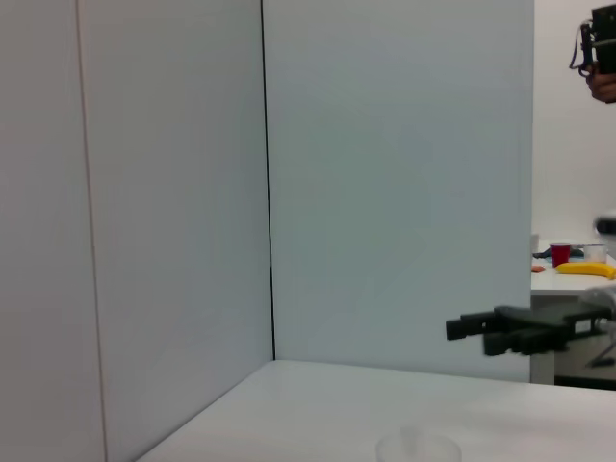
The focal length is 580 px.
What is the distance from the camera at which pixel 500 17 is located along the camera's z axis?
30.83 inches

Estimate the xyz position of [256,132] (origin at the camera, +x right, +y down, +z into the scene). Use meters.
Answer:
(-0.068, -0.153, 0.887)

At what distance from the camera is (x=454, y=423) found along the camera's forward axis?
71.3cm

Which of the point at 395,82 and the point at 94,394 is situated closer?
the point at 94,394

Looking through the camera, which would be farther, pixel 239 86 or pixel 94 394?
pixel 239 86

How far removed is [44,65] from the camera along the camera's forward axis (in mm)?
509

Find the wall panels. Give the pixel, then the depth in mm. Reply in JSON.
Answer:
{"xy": [385, 173], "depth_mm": 866}

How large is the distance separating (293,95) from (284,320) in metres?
0.359

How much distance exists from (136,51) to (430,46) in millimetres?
409

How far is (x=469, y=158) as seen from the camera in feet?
2.698

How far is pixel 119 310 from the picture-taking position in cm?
61.1

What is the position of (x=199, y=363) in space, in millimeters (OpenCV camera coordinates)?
(-132, 168, 761)

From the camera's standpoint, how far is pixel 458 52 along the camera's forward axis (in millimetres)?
806

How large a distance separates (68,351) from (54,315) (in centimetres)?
4.1

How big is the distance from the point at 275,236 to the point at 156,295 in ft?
1.009

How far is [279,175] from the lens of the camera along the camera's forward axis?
0.923 m

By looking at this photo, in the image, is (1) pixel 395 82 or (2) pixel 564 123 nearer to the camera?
(1) pixel 395 82

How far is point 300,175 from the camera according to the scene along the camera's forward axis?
91.2 cm
